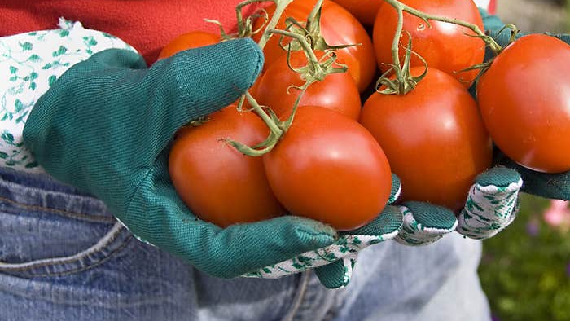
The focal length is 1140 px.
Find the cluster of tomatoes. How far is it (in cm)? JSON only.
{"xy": [382, 99], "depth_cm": 57.3}
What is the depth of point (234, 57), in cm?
52.5
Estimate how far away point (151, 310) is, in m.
0.644
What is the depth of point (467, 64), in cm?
59.8
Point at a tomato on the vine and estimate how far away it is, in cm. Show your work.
Position in the image: (431, 138)
Endpoints: (411, 69), (465, 200)
Size in the image = sqrt((465 - 411)^2 + (200 - 69)^2) = 142 px
Actual size ≈ 7.0 cm
Distance = focal length * actual size / size in the image = 1140 * 7.0 / 142 = 56.2 cm
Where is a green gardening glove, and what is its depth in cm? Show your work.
Position in the image: (135, 142)
Endpoints: (64, 73), (284, 259)
Size in the image = sqrt((284 - 64)^2 + (259 - 73)^2) = 288 px
Actual size ≈ 13.8 cm
Distance = focal length * actual size / size in the image = 1140 * 13.8 / 288 = 54.6 cm
